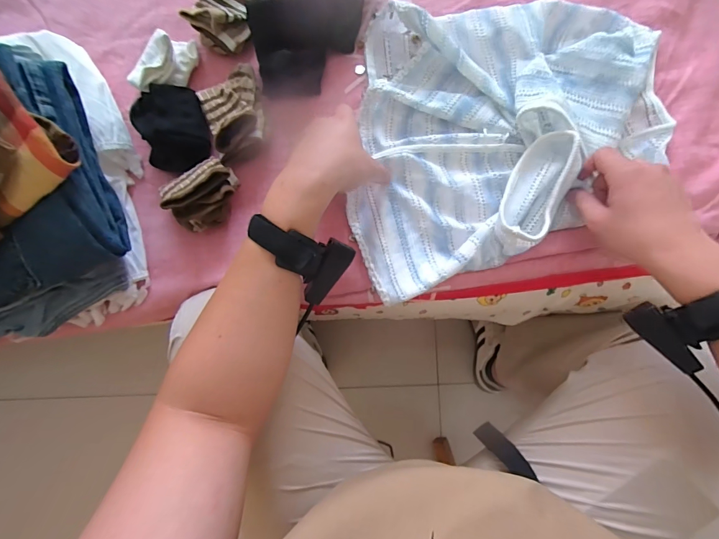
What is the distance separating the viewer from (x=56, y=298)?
16.24 inches

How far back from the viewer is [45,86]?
37.6cm

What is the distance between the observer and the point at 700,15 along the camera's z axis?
1.580ft

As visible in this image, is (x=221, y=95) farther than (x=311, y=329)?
No

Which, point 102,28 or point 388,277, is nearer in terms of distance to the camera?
point 388,277

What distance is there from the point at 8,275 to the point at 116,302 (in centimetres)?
11.1

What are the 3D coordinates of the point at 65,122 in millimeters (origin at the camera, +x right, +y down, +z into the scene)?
(-312, -157, 378)

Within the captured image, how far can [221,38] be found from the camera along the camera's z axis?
0.464 metres

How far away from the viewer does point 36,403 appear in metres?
1.064

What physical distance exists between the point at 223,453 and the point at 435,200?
358 millimetres

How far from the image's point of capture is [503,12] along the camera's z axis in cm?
44.6

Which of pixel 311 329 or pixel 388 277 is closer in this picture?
pixel 388 277

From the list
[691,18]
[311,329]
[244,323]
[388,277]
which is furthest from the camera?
[311,329]

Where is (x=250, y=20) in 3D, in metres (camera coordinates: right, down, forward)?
(-0.138, -0.315, 0.450)

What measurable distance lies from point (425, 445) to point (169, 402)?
2.499 ft

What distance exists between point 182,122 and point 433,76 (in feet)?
1.089

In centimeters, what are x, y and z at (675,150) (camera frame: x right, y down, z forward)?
(39.5, -14.9, 44.4)

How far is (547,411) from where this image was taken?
485 mm

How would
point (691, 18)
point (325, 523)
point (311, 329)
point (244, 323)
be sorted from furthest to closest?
point (311, 329), point (691, 18), point (244, 323), point (325, 523)

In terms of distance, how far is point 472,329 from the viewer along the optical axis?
2.989 ft

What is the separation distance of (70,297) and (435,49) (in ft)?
1.767

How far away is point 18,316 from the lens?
1.355 feet

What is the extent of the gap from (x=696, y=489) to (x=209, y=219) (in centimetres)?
61.0
